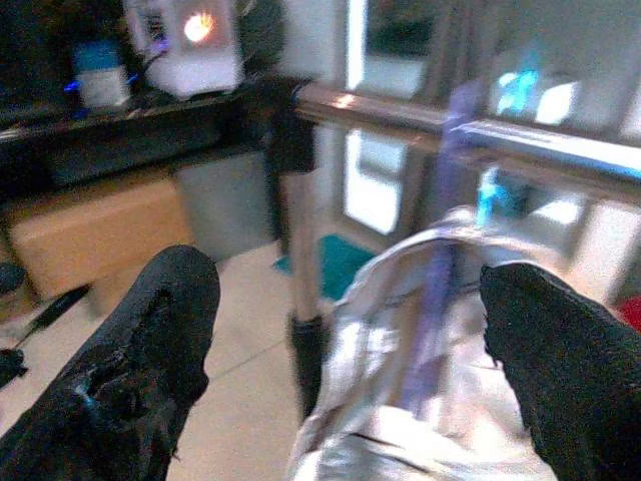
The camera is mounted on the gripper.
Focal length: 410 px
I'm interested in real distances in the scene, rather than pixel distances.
The straight-line distance between the spot at pixel column 119, row 375 and the spot at pixel column 448, row 301 is 7.4 inches.
In terms of distance to the camera, between the spot at pixel column 430, row 246 and the spot at pixel column 371, row 335 the larger belongs to the spot at pixel column 371, row 335.
From the viewpoint of this photo, the spot at pixel column 158, row 362 is 2.8 inches away.
